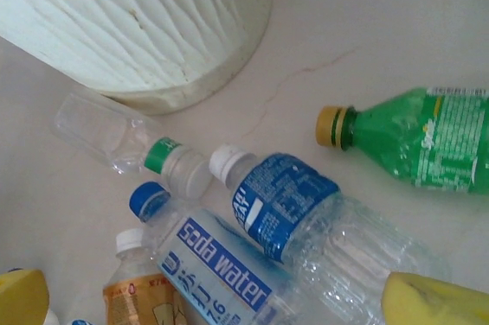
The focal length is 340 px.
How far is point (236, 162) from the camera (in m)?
0.245
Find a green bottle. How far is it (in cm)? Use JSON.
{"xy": [426, 136], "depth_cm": 18.7}
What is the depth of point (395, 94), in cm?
25.7
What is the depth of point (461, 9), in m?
0.256
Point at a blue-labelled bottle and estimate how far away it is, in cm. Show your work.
Location: (331, 242)
Opposite edges: (288, 271), (344, 196)
Span in the image = sqrt((344 - 288)^2 + (271 - 196)^2) = 94 px
Real span: about 5.6 cm
Depth = focal length * real span / span in the image = 340 * 5.6 / 94 = 20.3 cm
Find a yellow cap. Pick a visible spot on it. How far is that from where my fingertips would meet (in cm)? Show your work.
Where the fingertips would meet: pixel (215, 288), depth: about 9.4 cm
Yellow cap: pixel (331, 115), depth: about 23.6 cm
Forward = object depth - fingertip depth = 23.6 - 9.4 = 14.2 cm
Right of the fingertips: about 8.3 cm
Down from the fingertips: about -6.9 cm
Straight-line distance = sqrt(forward^2 + right^2 + down^2) = sqrt(14.2^2 + 8.3^2 + (-6.9)^2) = 17.8 cm
